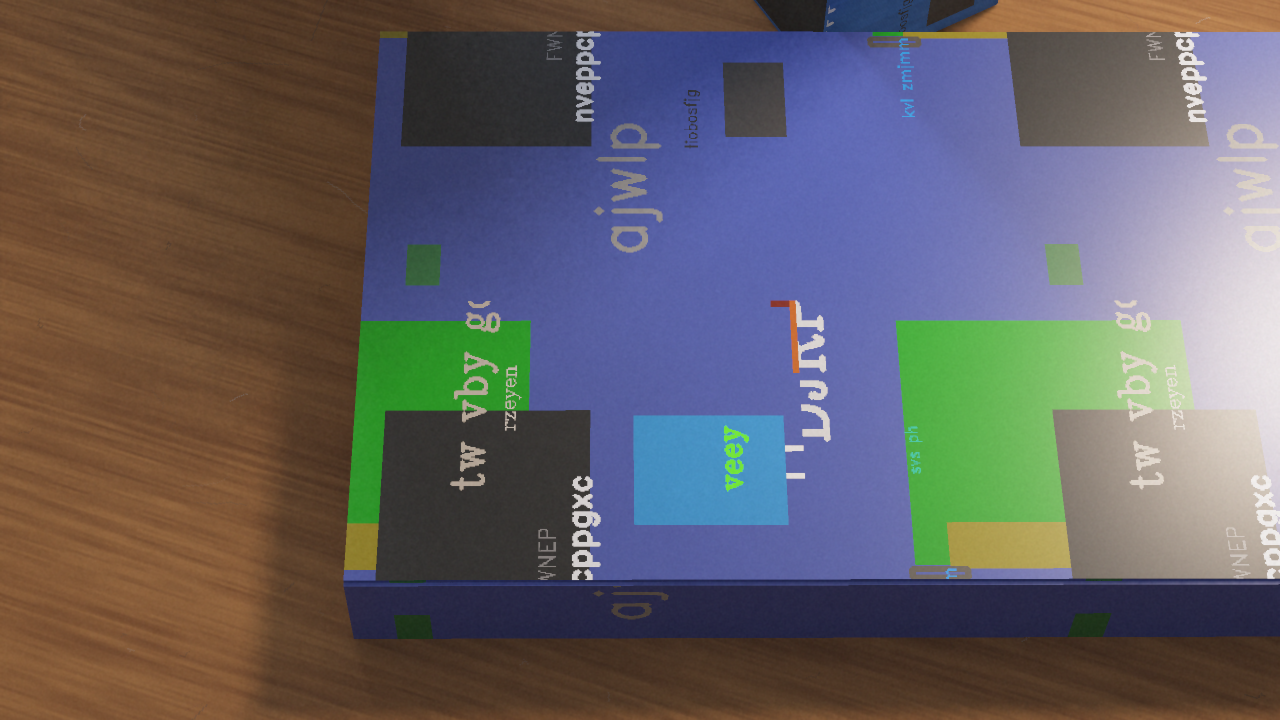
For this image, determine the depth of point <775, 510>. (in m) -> 0.552 meters
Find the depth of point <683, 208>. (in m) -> 0.600 meters
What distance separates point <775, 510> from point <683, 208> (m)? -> 0.089 meters
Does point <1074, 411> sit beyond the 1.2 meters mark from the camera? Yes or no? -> no
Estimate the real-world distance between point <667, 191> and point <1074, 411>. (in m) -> 0.115 meters
